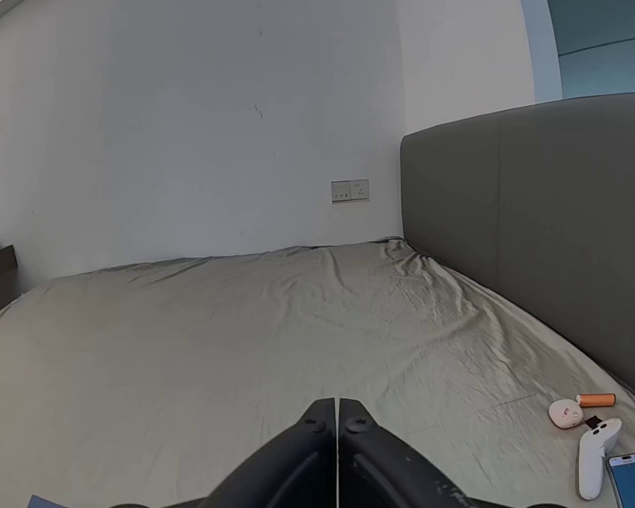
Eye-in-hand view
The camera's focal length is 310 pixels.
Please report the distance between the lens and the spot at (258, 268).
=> around 116.6 cm
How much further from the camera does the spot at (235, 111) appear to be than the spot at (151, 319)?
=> around 45.3 cm
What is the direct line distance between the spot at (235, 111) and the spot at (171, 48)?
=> around 47.9 cm
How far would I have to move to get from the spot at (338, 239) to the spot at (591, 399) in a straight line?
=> around 121.0 cm
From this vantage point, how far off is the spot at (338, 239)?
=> around 143.4 cm
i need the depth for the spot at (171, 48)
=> around 112.1 cm
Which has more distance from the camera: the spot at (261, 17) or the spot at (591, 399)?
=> the spot at (261, 17)
